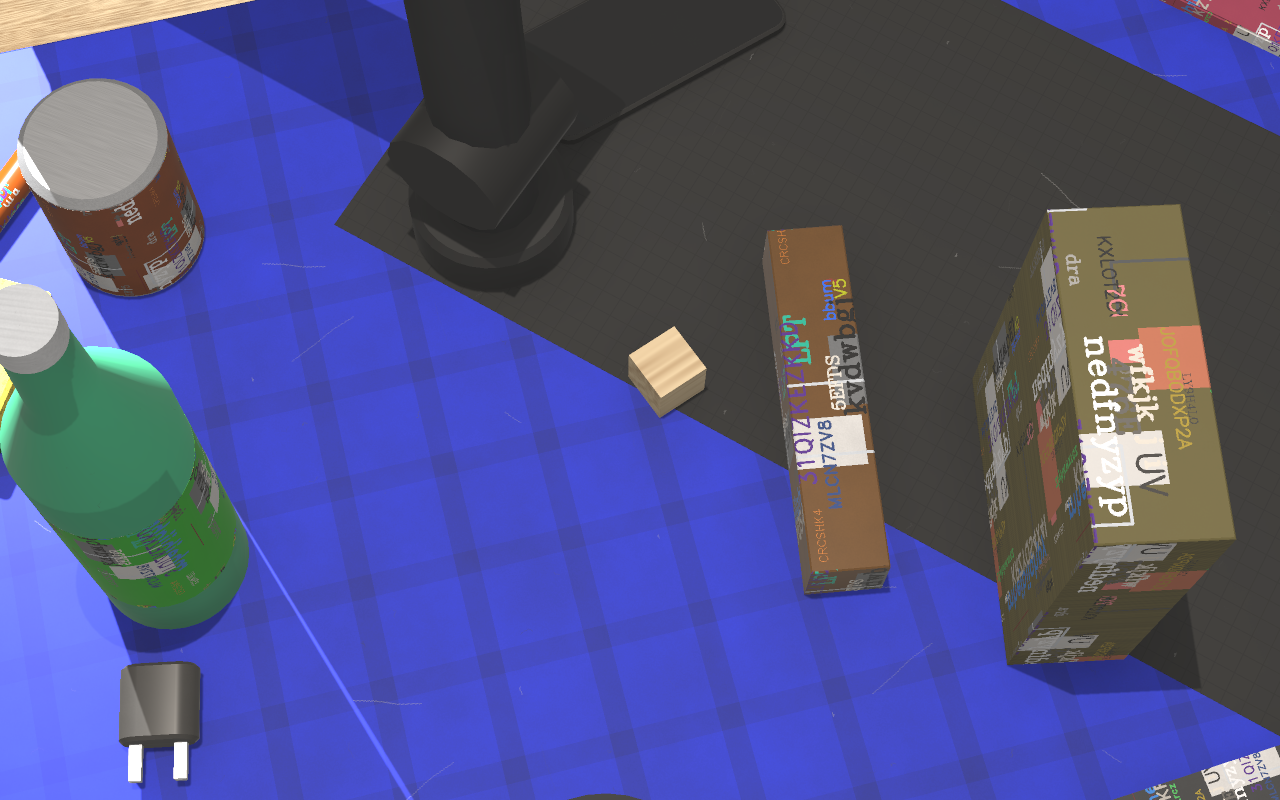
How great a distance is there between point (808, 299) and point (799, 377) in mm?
44

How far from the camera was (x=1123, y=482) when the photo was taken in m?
0.862

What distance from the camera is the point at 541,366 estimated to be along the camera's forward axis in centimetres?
109.5

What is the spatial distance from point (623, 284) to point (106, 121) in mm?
282

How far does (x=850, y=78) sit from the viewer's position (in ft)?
3.812

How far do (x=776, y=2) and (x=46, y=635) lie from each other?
527 mm

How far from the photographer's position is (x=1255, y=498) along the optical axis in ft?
3.522

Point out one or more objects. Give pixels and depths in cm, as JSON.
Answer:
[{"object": "block", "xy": [666, 372], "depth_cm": 106.3}]

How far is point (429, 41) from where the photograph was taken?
0.917 metres

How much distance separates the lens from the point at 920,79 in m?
1.162

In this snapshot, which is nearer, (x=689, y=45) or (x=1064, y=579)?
(x=1064, y=579)

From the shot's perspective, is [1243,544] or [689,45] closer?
[1243,544]

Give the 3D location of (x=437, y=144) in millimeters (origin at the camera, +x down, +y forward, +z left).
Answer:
(-123, 995, 98)

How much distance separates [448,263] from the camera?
3.573 ft

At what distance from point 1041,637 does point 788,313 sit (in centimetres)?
21.1

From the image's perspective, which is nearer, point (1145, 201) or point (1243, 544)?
point (1243, 544)

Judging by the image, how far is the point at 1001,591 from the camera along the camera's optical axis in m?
1.044

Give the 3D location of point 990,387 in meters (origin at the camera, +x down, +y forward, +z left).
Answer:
(-0.006, 1.048, -0.178)
